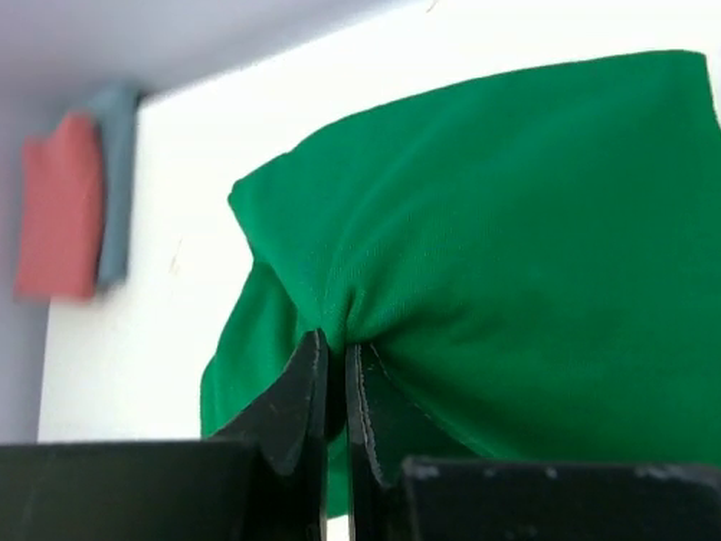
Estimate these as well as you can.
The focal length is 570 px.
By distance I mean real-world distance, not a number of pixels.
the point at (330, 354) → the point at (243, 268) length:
52.5 cm
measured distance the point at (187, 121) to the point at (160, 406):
36.0 cm
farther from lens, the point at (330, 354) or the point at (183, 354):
The point at (183, 354)
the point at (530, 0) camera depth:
48.1 cm
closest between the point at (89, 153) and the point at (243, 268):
The point at (243, 268)
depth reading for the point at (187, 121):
71.8 cm
